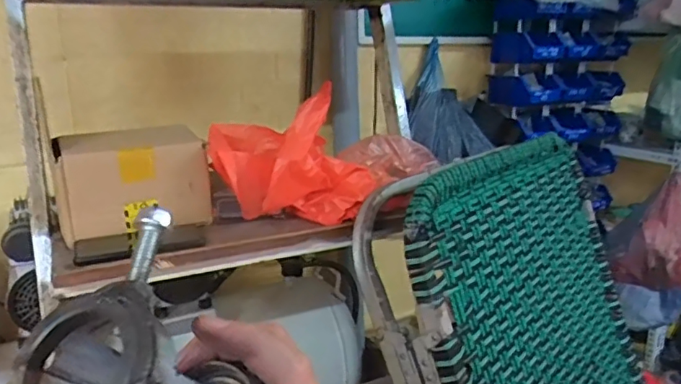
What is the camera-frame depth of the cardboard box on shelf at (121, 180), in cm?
77.8
